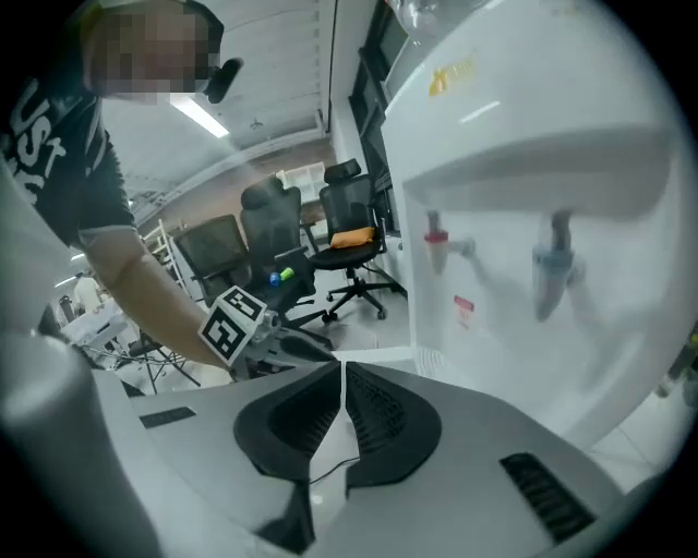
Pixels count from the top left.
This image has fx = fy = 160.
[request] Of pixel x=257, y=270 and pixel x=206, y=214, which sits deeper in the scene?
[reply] It would be pixel x=206, y=214.
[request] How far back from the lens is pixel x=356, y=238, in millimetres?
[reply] Maybe 1253 mm.
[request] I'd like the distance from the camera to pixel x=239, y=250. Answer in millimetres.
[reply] That's 1022 mm.
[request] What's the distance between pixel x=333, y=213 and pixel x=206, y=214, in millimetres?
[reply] Estimated: 3191 mm.
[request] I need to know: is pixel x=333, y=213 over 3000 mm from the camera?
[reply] no
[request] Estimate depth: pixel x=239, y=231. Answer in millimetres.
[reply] 1003 mm from the camera.
